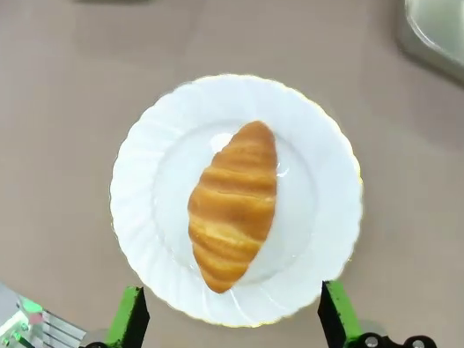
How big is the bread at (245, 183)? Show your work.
Actual span ≈ 12.4 cm
Edge pixels: (200, 269), (272, 134)
Span in pixels = √((272 - 200)² + (269 - 134)²) = 153 px
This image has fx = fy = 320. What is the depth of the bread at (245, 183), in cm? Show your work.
Depth = focal length × actual span / span in pixels = 320 × 12.4 / 153 = 25.9 cm
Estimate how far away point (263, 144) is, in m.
0.24
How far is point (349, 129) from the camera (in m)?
0.25
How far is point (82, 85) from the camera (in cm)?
28.3
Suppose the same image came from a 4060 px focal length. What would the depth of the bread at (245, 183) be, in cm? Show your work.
Depth = focal length × actual span / span in pixels = 4060 × 12.4 / 153 = 329.0 cm
